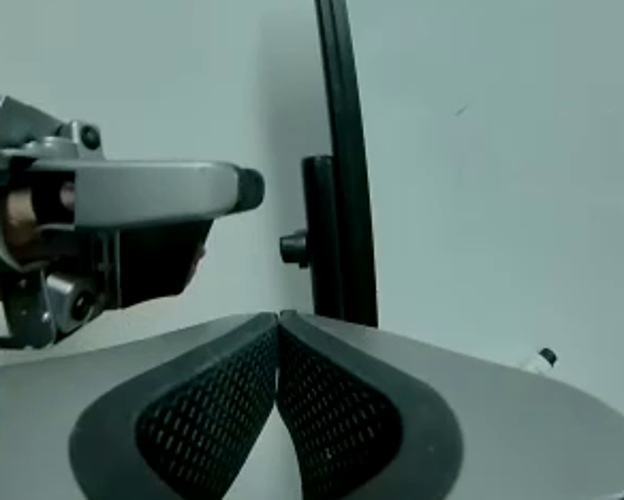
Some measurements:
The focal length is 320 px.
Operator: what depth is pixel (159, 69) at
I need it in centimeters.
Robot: Close to 51.6 centimeters.
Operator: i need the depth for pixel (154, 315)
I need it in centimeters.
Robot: Roughly 62.4 centimeters.
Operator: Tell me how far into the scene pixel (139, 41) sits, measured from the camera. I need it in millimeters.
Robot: Somewhere near 500 millimeters.
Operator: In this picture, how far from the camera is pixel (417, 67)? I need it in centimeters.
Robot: Approximately 17.2 centimeters.
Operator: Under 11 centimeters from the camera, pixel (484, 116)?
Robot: No.
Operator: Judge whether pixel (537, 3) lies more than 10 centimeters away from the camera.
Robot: Yes.
